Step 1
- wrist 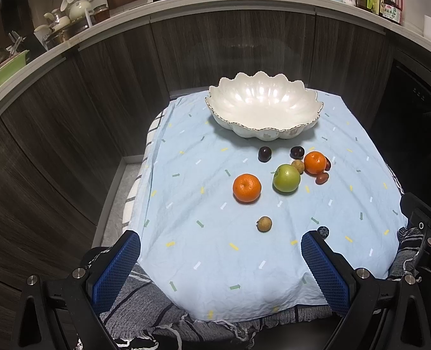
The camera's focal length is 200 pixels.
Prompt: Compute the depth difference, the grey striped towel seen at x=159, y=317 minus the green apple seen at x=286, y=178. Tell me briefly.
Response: Something like -123 millimetres.

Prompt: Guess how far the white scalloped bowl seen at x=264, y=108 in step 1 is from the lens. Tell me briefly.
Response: Estimated at 502 millimetres.

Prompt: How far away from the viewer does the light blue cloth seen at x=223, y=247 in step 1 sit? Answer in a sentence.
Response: It's about 284 millimetres away.

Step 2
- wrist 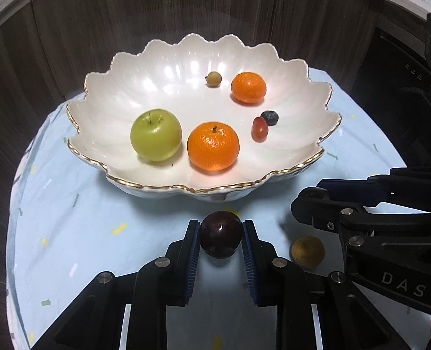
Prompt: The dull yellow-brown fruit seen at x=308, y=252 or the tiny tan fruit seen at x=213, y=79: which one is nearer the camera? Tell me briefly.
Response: The dull yellow-brown fruit, it seems.

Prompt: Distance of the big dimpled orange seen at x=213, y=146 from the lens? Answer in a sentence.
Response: The big dimpled orange seen at x=213, y=146 sits about 160 millimetres away.

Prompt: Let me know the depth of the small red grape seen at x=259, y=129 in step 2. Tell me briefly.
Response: 201 millimetres or so.

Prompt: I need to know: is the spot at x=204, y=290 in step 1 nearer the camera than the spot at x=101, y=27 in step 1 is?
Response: Yes

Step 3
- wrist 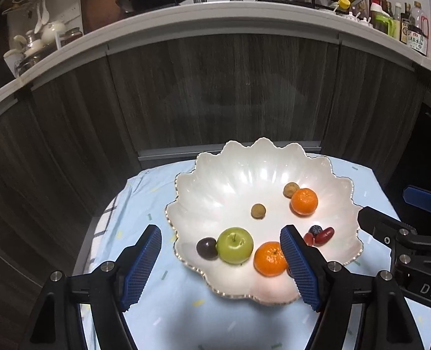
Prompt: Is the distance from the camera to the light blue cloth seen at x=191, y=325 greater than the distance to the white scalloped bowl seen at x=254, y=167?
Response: No

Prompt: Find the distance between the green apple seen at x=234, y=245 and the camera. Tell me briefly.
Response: Depth: 231 millimetres.

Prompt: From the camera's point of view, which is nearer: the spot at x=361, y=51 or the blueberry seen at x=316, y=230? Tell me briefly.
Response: Should be the blueberry seen at x=316, y=230.

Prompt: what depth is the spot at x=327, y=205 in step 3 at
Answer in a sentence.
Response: It's 290 millimetres away.

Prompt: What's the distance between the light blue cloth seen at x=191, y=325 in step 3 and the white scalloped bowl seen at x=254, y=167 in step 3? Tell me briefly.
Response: Looks like 282 millimetres.

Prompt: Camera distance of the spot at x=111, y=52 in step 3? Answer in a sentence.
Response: It's 367 millimetres away.

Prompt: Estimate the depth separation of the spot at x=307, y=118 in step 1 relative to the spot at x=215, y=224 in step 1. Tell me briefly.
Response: Roughly 118 millimetres.

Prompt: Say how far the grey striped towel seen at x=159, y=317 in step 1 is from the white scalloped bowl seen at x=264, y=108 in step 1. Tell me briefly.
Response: 517 millimetres

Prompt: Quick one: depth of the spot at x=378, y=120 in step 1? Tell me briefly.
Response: 695 millimetres.

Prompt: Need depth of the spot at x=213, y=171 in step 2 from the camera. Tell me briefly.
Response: Around 180 millimetres.

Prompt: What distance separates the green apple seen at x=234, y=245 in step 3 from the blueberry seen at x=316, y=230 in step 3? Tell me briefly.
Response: About 132 millimetres.

